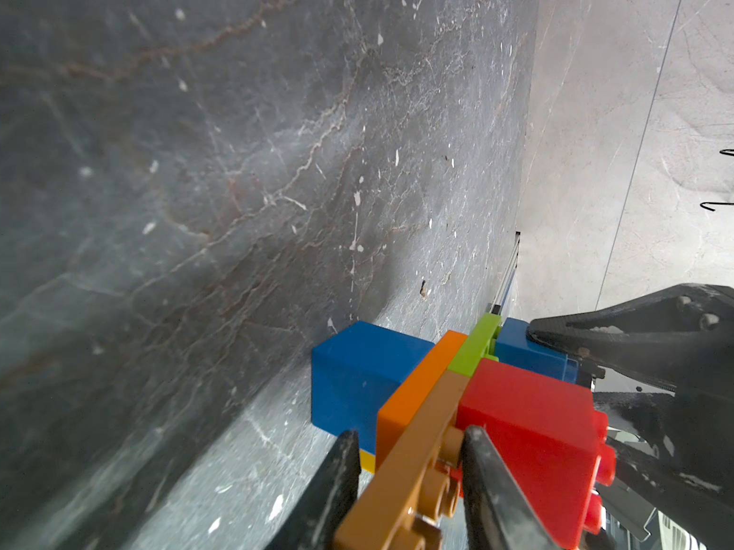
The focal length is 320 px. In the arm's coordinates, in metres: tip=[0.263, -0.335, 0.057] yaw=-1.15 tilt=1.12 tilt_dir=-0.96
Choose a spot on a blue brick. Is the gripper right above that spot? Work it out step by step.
Blue brick: pixel (367, 359)
Where the gripper would land: (295, 403)
Offset right in the picture ~ 0.016 m
Offset up in the picture ~ 0.012 m
Picture right, in the arm's axes = (cos(yaw), sin(yaw)) = (cos(-1.15), sin(-1.15)) = (0.408, -0.913)
Picture up, in the arm's axes = (-sin(yaw), cos(yaw)) = (0.913, 0.408)
Move = offset right * picture right + offset up * picture up = 0.016 * (0.408, -0.913) + 0.012 * (0.913, 0.408) = (0.017, -0.010) m
Target = tip + move = (0.263, -0.335) + (0.017, -0.010) = (0.280, -0.345) m
Distance to move = sqrt(0.017**2 + (-0.010)**2) = 0.01972 m
Lined up (within 0.02 m)? 0.01972 < 0.02, so yes
